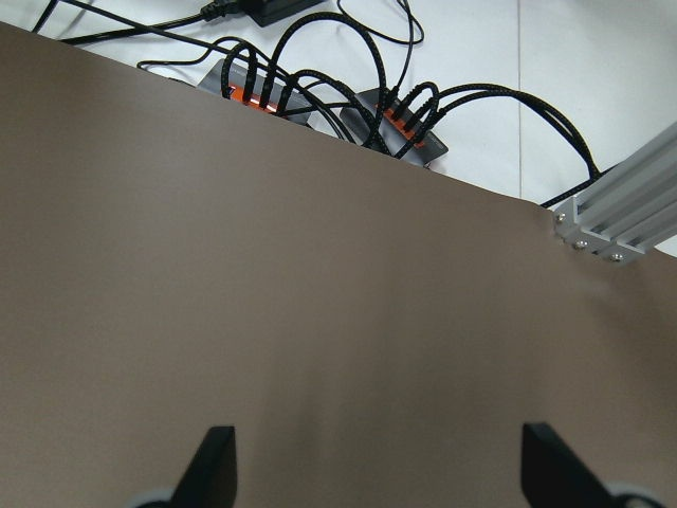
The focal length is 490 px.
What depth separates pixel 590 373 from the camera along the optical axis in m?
0.351

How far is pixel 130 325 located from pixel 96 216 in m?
0.073

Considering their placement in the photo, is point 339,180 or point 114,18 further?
point 114,18

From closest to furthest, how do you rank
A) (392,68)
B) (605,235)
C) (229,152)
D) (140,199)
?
(140,199) < (229,152) < (605,235) < (392,68)

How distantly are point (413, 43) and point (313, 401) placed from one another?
0.448 metres

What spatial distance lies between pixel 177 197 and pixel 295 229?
0.079 metres

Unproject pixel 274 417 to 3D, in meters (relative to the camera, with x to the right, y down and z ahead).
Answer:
(-0.036, 0.089, 0.271)

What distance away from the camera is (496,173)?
1.731 ft

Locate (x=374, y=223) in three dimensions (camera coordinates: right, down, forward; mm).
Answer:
(26, -24, 353)

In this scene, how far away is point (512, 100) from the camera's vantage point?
1.944 feet

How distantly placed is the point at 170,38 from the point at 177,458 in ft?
1.228

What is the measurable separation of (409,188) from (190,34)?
0.272m

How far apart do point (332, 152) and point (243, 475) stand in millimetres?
227

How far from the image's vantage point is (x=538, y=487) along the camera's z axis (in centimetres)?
13.3

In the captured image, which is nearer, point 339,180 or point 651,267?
point 339,180

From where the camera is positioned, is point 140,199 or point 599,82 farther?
point 599,82

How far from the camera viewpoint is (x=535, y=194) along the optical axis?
534 mm

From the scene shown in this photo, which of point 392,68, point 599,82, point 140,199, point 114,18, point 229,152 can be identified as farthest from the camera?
point 599,82

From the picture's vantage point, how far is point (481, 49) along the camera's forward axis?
0.613 metres

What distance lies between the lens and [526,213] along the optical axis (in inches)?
15.67

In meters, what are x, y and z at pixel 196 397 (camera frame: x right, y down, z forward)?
(-0.077, 0.076, 0.264)

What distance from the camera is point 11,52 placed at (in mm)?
324

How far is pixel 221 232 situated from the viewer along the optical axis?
31.5 centimetres
